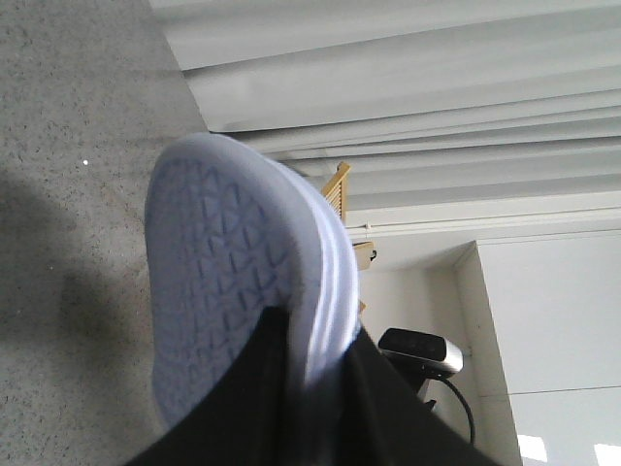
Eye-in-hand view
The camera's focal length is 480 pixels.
**How far away does point (582,289) sit from the point where this was shot? I need it in cm. Tell me briefly.**
148.5 centimetres or so.

**Now determine: point (571,354) or point (123,46), which is farther from the camera? Tell me briefly.**
The more distant is point (571,354).

**In terms of distance to the camera, which is greater: point (57,343) or point (179,159)? Tell me briefly.**
I think point (57,343).

**Point (94,172): more than 92 centimetres from the lens or not? Reply YES or NO.**
NO.

**How far from the camera would you say point (551,415) is? I need it in cm. Tell me briefly.**
Point (551,415) sits about 138.3 centimetres away.

**How far does point (551,415) sit from point (571,354)? I need it in cm. Tell me briefly.**
Somewhere around 18.4 centimetres.

**In three-dimensional space, how far apart are point (179,159) and point (123,46)? I need it in cm. Tell me briefly.**
My estimate is 43.5 centimetres.

